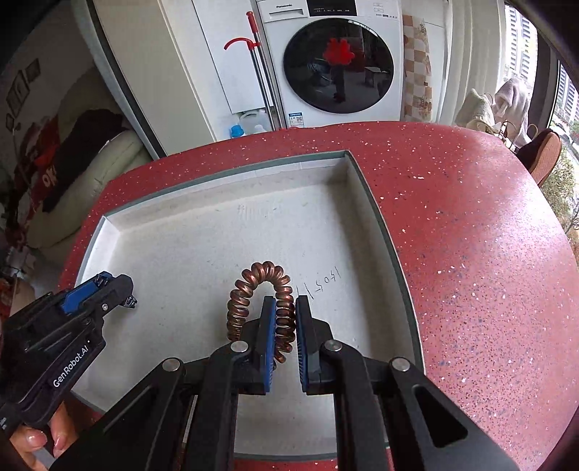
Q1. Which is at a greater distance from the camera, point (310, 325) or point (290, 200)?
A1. Point (290, 200)

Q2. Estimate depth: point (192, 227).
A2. 207 mm

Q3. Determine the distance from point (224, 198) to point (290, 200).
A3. 65 mm

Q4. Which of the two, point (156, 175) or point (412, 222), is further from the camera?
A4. Point (156, 175)

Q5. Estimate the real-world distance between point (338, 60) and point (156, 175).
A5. 905 mm

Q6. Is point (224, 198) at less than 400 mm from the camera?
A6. Yes

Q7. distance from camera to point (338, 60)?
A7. 686 mm

